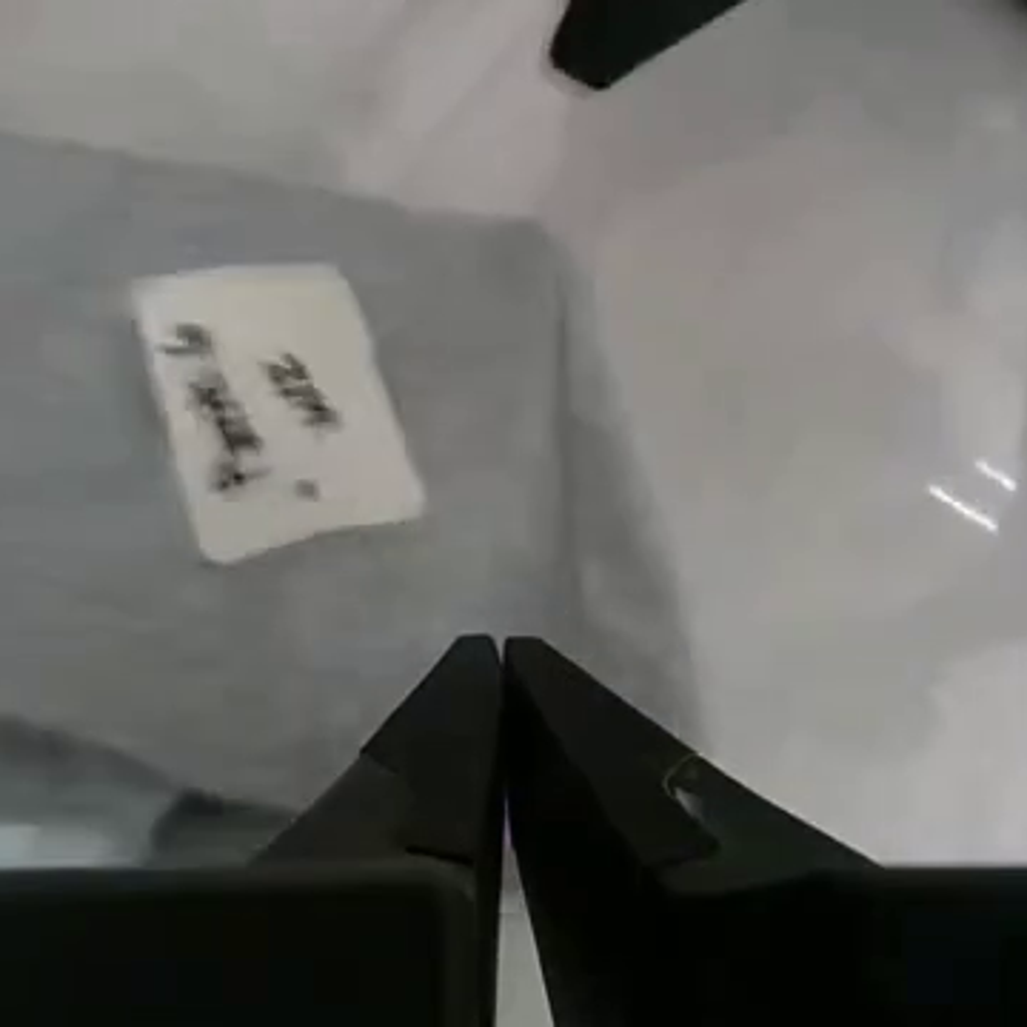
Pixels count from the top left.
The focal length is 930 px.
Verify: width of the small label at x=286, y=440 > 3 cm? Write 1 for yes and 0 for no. 1
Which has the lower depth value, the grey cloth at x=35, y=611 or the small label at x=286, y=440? The grey cloth
